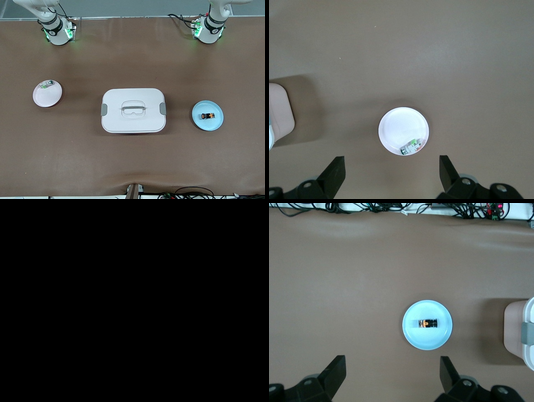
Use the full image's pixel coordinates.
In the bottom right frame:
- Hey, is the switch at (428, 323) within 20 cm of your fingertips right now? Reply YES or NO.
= NO
